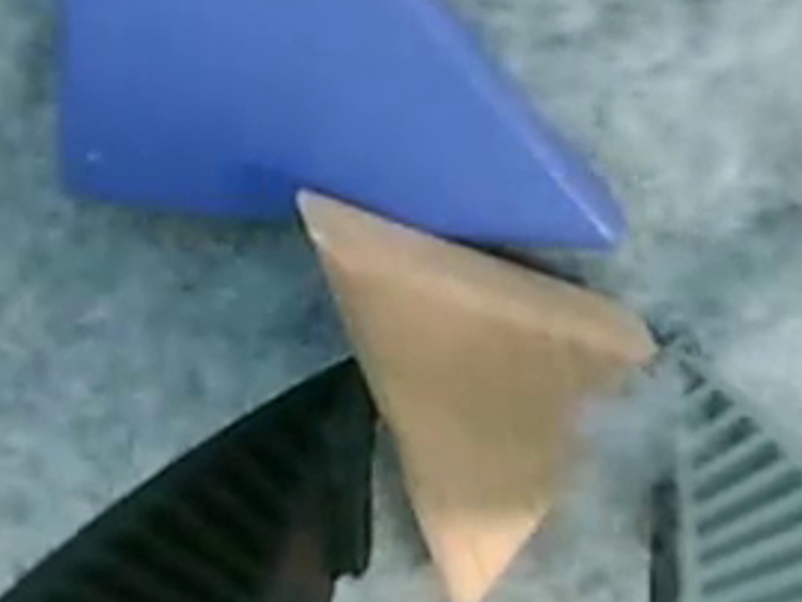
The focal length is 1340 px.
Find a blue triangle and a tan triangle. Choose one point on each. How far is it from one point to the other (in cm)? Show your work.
Blue triangle: pixel (263, 52), depth ≈ 11.1 cm
Tan triangle: pixel (481, 350), depth ≈ 11.4 cm
Offset in the image plane ≈ 3.1 cm
Depth offset = 11.4 - 11.1 = 0.3 cm
Straight-line distance = √(offset in the image plane² + depth offset²) = √(3.1² + 0.3²) = 3.1 cm
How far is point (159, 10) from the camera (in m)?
0.110
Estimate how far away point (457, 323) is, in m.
0.113
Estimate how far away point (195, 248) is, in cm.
12.3
